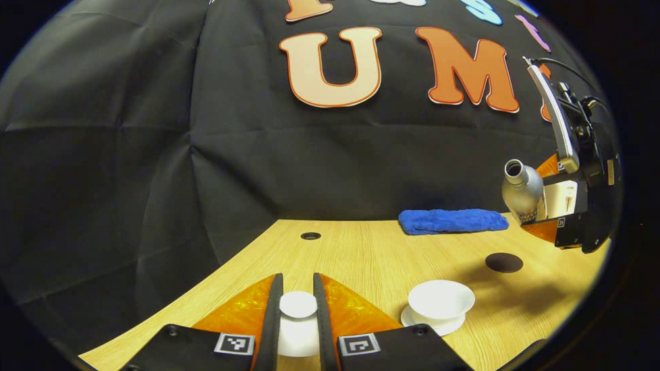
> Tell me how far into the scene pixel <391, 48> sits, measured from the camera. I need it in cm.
51.1 cm
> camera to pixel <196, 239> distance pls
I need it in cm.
57.6 cm
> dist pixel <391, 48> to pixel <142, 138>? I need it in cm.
74.8 cm
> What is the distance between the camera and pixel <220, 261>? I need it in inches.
26.8 in
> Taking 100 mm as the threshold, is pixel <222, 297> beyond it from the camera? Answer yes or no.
Yes
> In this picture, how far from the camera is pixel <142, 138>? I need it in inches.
14.4 in
